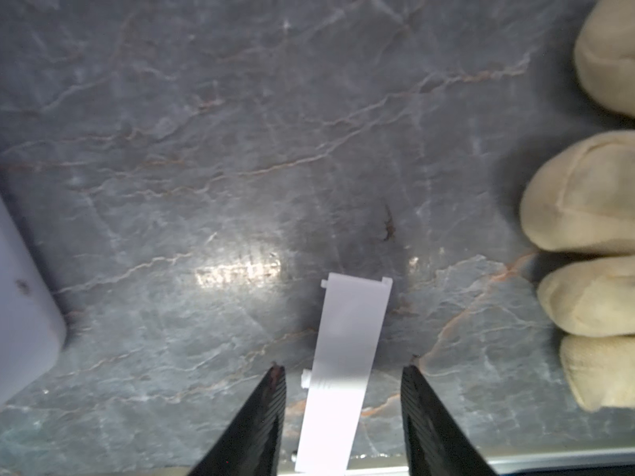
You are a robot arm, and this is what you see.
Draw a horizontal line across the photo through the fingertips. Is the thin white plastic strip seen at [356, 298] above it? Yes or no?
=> Yes.
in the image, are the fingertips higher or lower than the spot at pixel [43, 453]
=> Higher.
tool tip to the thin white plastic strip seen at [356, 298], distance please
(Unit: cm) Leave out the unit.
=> 2.8
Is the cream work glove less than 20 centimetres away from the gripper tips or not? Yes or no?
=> Yes.
